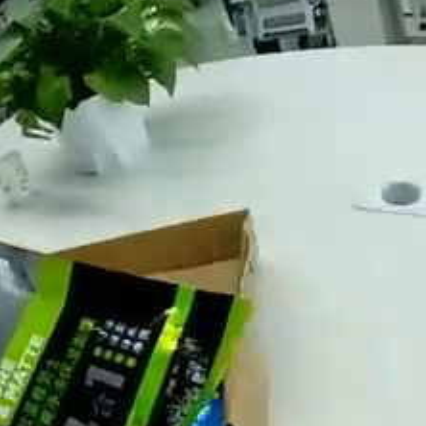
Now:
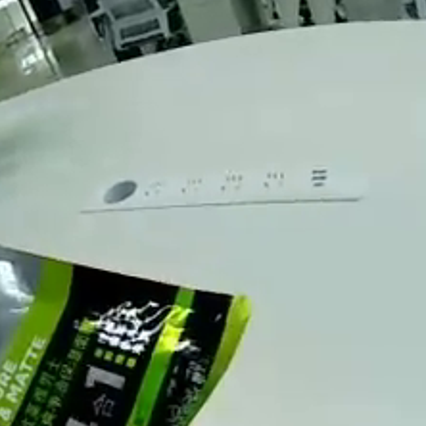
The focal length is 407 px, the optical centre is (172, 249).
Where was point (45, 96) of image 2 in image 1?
[233, 70]
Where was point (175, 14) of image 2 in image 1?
[321, 11]
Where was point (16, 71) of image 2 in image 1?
hidden
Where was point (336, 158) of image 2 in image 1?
out of view
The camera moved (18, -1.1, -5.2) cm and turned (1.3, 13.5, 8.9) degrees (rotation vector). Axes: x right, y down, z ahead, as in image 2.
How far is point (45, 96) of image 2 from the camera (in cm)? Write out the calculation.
In image 1: (233, 70)
Lens distortion: too large to triangulate
Estimated depth ≈ 98.2 cm
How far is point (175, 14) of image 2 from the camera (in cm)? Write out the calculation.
In image 1: (321, 11)
Lens distortion: too large to triangulate
Estimated depth ≈ 285.3 cm
